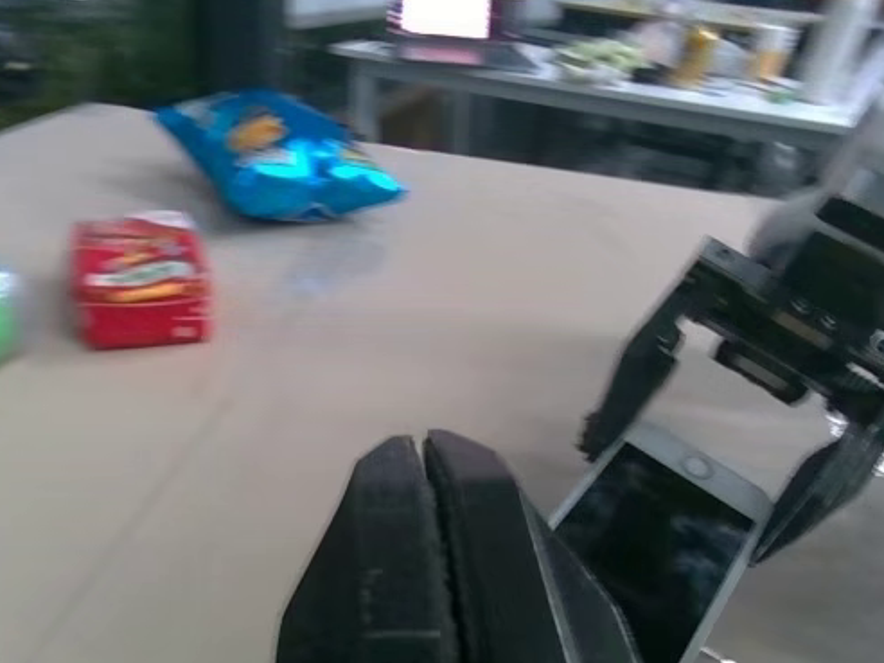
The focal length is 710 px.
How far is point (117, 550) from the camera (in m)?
0.249
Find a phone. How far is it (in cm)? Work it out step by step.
Pixel: (663, 521)
Opposite edges: (559, 509), (723, 608)
Size in the image = √((723 - 559)² + (608 - 509)²) = 192 px
True size ≈ 5.4 cm
Distance = focal length × true size / size in the image = 710 × 5.4 / 192 = 20.0 cm
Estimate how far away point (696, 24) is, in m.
1.331
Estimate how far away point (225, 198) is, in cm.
49.7
